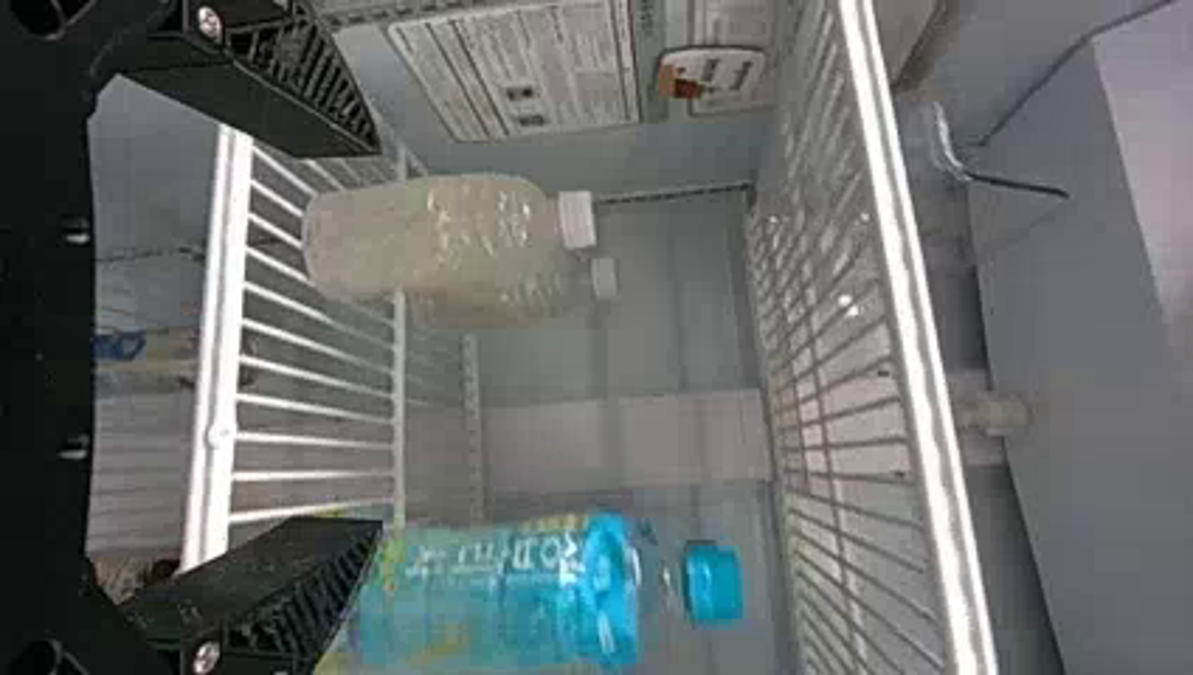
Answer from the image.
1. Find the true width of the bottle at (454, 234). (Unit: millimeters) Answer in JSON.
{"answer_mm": 62}
